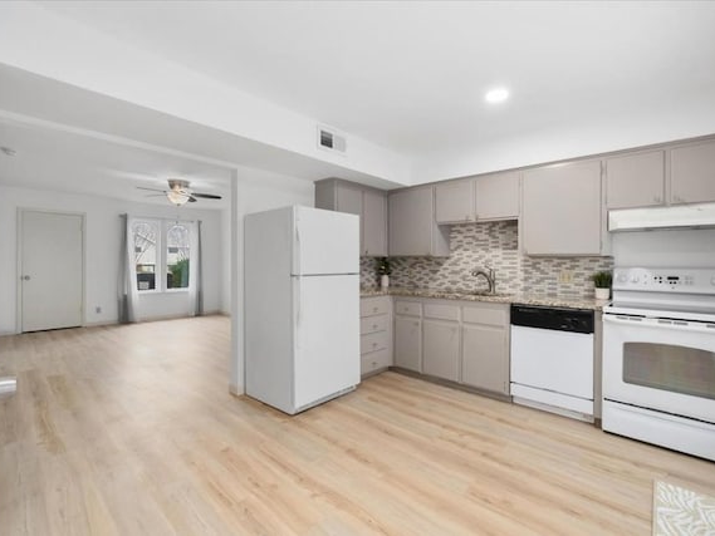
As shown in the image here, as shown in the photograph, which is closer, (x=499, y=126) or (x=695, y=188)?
(x=695, y=188)

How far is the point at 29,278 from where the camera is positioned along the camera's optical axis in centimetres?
632

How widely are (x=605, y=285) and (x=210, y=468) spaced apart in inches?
132

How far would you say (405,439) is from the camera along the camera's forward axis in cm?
265

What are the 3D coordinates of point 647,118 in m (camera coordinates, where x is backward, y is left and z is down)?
(-2.81, -2.29, -1.18)

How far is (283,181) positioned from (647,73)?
315cm

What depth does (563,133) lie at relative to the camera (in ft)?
10.6

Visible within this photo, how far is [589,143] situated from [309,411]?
332 centimetres

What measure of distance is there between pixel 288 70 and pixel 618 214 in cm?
270

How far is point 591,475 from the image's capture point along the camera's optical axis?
7.15 feet

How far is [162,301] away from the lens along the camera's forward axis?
7.94 metres

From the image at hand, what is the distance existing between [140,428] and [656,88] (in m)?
4.55

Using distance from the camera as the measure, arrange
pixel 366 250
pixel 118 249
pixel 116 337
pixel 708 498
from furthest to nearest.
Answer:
pixel 118 249 → pixel 116 337 → pixel 366 250 → pixel 708 498

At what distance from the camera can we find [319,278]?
3.23 metres

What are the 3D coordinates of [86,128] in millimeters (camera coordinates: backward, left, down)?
(-2600, 1876, -968)

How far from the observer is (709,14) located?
1.81 meters

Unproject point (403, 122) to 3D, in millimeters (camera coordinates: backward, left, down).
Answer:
(-3275, -422, -1309)

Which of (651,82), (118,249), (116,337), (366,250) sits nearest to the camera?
(651,82)

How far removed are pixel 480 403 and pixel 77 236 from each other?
7.33m

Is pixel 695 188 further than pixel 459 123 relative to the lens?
No

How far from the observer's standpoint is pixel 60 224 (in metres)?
6.62

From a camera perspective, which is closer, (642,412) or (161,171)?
(642,412)

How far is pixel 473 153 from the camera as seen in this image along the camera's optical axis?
3.80 meters
